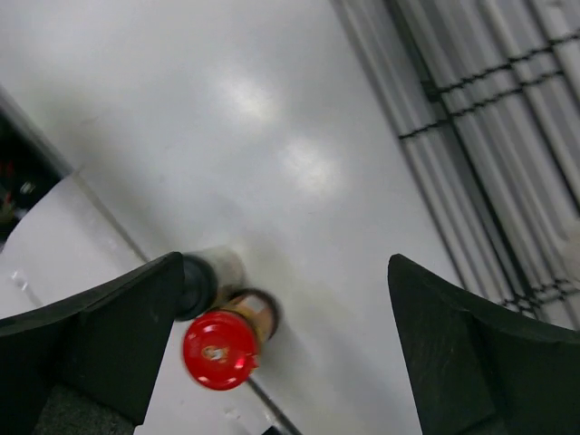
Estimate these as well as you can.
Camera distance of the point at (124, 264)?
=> ~45.2 cm
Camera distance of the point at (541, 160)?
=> ~39.4 cm
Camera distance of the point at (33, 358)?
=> ~6.6 cm
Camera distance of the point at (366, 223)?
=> ~41.7 cm
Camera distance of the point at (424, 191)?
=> ~40.9 cm
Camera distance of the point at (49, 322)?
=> ~7.6 cm
